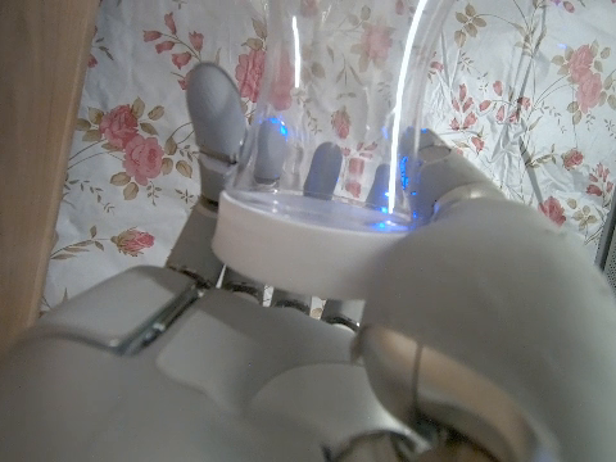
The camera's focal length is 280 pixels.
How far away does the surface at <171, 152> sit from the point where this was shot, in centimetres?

Roughly 41.5 cm.

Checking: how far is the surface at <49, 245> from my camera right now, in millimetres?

Depth: 362 mm.

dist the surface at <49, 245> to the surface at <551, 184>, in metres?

Straight line: 0.766 m.

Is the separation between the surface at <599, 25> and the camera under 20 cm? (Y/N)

N

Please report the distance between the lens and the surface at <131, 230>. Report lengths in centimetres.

Somewhere near 40.8 cm.

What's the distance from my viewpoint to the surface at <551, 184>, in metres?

0.493 m, roughly.

